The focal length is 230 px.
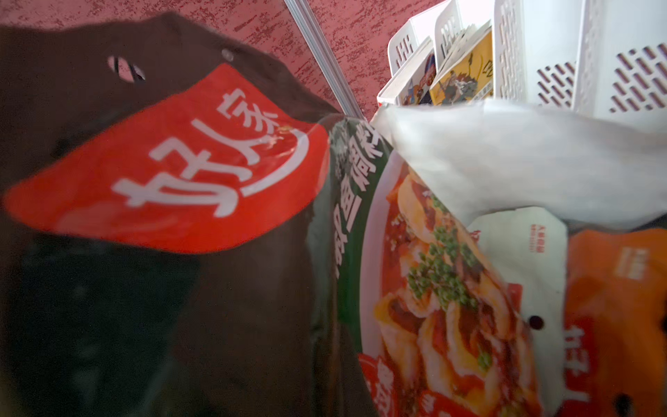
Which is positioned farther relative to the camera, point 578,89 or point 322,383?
point 578,89

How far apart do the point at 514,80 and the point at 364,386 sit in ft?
1.471

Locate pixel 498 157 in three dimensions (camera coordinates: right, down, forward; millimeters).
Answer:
(112, -29, 155)

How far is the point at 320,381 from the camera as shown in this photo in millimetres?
65

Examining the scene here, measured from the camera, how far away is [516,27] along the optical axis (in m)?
0.326

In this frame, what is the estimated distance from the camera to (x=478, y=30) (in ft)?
1.110

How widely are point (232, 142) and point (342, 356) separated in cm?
7.4

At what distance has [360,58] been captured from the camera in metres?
0.563

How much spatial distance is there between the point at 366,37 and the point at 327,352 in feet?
1.935

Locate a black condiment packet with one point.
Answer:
(145, 181)

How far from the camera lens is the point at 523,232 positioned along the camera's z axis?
0.546 ft

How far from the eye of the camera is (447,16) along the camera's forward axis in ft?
1.167

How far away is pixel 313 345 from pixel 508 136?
154 millimetres

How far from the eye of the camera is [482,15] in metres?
0.353

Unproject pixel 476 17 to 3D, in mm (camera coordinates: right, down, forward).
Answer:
(225, -267, 358)

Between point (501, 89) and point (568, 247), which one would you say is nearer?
point (568, 247)

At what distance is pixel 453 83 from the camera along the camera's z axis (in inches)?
12.44

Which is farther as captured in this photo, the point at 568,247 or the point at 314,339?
the point at 568,247
